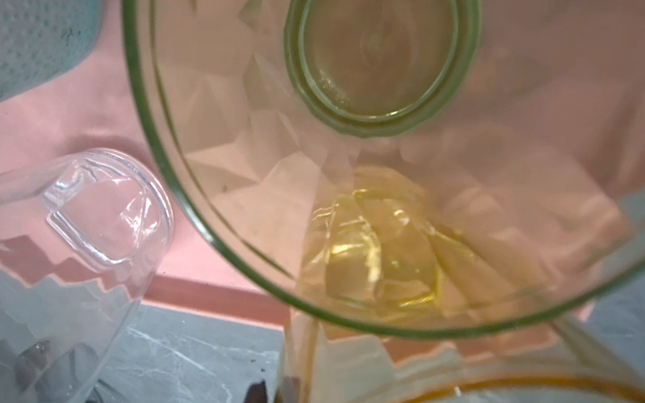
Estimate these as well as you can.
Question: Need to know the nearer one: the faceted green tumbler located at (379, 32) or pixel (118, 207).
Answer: The faceted green tumbler located at (379, 32).

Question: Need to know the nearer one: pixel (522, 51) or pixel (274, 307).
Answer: Pixel (522, 51).

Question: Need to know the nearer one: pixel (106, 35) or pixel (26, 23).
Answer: Pixel (26, 23).

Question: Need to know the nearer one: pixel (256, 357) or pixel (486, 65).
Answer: Pixel (486, 65).

